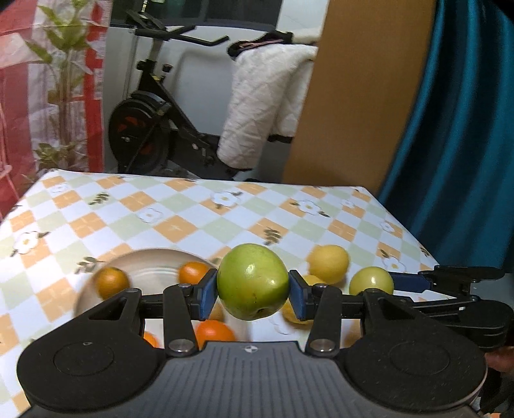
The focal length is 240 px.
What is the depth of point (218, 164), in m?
1.11
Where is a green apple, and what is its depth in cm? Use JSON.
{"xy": [252, 280], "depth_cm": 12.9}
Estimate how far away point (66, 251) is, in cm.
28.1
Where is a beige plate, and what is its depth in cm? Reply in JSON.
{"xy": [152, 270], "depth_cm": 29.0}
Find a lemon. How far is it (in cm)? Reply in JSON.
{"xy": [329, 261], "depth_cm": 31.2}
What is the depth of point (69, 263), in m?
0.27
